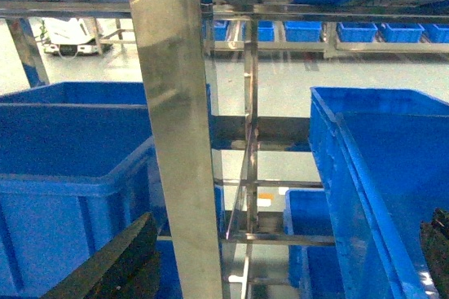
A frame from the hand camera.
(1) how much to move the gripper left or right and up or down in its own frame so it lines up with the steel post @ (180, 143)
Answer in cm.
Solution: left: 6cm / down: 4cm
